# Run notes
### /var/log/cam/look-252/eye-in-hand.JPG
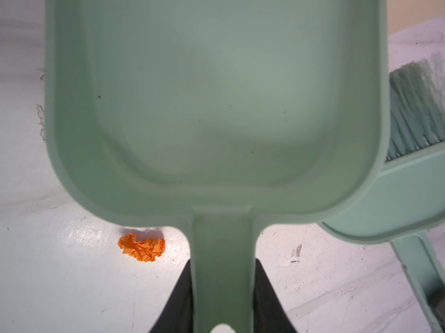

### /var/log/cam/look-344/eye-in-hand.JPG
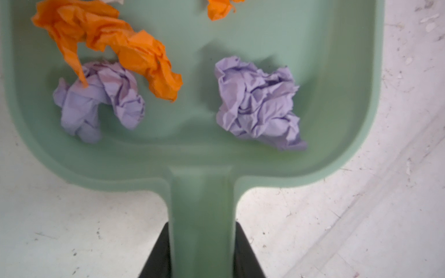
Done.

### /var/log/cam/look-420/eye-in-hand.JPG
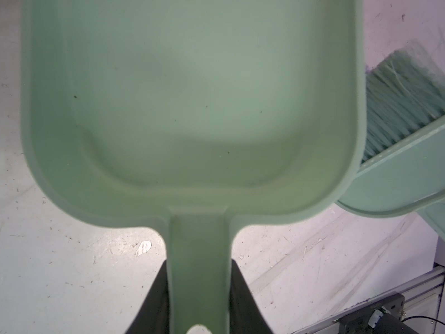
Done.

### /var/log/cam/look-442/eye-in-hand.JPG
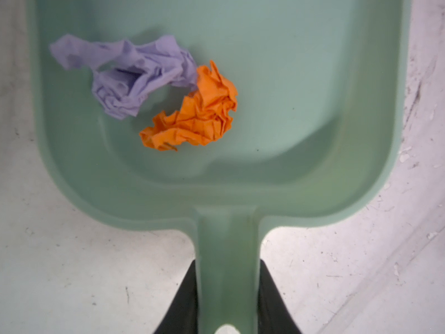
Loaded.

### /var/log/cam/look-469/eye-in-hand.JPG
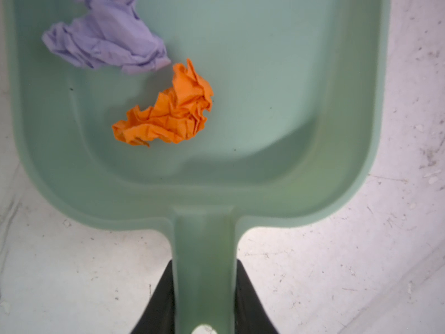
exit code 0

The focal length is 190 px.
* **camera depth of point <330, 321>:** 15.5 cm
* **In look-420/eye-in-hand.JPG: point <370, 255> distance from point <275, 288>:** 23.1 cm
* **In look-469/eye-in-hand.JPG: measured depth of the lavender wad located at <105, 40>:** 7.4 cm
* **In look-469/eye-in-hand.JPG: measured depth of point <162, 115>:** 8.1 cm
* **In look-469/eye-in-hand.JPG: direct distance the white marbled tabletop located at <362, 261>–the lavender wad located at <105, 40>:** 19.5 cm
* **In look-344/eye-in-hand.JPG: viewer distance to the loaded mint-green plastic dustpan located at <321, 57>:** 10.0 cm
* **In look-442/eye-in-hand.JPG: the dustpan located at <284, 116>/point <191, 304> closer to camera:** point <191, 304>
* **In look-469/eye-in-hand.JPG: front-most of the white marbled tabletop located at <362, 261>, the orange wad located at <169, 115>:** the orange wad
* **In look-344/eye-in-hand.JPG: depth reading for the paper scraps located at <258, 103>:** 8.5 cm
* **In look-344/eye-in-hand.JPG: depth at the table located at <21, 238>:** 10.8 cm
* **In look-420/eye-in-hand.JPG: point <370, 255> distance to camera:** 39.9 cm
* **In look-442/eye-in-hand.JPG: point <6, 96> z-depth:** 9.2 cm
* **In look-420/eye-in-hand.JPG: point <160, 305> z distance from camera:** 6.6 cm
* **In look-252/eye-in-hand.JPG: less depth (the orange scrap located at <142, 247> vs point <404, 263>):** point <404, 263>
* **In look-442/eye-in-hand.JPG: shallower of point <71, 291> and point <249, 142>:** point <249, 142>
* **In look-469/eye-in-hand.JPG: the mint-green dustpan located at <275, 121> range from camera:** 10.1 cm
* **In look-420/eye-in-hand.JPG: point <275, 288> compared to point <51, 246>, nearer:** point <51, 246>
